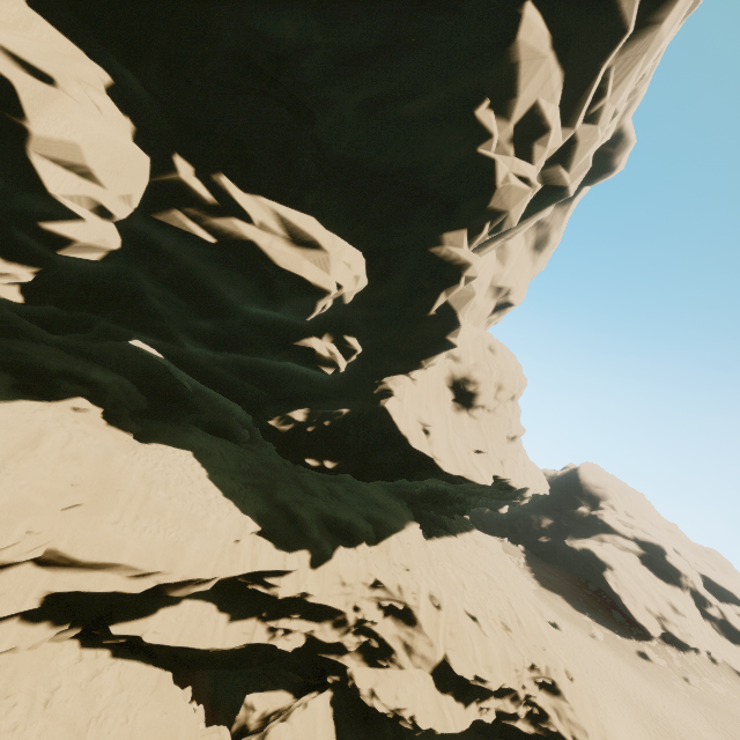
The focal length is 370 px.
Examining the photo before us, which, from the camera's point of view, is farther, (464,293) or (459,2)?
(464,293)

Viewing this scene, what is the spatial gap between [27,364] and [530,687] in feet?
83.3

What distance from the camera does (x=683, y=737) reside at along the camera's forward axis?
31547mm

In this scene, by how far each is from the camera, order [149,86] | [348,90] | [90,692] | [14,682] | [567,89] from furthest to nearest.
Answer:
[567,89]
[348,90]
[149,86]
[90,692]
[14,682]

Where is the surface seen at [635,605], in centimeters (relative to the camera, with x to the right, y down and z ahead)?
(3420, 3033, 4769)

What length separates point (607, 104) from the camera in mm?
16625

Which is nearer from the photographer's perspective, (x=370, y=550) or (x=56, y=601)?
(x=56, y=601)

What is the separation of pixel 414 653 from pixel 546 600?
43.3 meters

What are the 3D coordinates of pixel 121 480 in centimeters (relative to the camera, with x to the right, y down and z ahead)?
(-790, 352, 1178)

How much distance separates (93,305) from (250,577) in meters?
11.2

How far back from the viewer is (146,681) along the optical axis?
10805mm

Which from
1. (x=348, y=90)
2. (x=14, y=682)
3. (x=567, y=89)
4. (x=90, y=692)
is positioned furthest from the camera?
(x=567, y=89)

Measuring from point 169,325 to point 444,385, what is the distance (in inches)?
590

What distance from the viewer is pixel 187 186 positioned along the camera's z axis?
36.8 ft

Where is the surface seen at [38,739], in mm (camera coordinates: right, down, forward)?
(-7145, 7968, 7980)

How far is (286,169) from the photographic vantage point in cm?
1270

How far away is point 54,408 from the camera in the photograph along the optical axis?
12.1 metres

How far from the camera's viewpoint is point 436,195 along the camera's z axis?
49.4 feet

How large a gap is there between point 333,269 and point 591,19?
44.4 feet

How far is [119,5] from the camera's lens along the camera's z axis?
10727 millimetres

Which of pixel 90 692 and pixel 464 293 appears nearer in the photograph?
pixel 90 692

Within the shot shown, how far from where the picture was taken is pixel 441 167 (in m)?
14.8

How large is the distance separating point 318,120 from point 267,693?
22275mm
